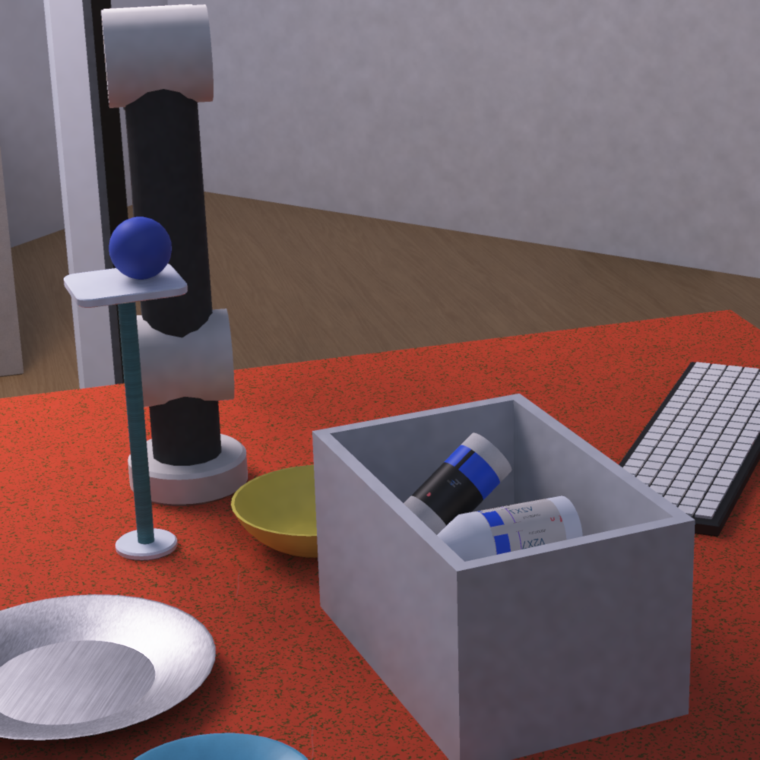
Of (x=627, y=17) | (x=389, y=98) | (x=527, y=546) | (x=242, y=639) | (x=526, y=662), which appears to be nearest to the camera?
(x=526, y=662)

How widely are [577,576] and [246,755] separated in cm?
28.7

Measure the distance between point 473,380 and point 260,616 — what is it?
0.62m

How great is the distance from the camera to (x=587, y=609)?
1406mm

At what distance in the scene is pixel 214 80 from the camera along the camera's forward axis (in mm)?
5456

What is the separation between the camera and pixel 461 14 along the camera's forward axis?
490.7 cm

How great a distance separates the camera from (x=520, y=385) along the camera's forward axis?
7.129 feet

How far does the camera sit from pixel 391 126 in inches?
202.63

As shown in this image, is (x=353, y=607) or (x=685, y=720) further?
(x=353, y=607)

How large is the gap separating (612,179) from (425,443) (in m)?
3.26

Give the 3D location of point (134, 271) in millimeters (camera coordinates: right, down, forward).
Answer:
(-221, -98, 1675)

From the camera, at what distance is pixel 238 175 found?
18.103ft

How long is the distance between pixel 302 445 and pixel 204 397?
0.607 ft

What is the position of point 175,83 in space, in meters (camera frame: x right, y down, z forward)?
(-0.196, -0.285, 1.783)

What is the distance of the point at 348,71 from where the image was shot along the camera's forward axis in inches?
203.62

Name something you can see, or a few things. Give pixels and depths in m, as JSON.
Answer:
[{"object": "ball", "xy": [140, 248], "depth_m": 1.665}, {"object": "keyboard", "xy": [702, 443], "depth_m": 1.951}]

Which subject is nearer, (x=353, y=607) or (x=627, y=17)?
(x=353, y=607)

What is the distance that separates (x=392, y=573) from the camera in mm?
1478
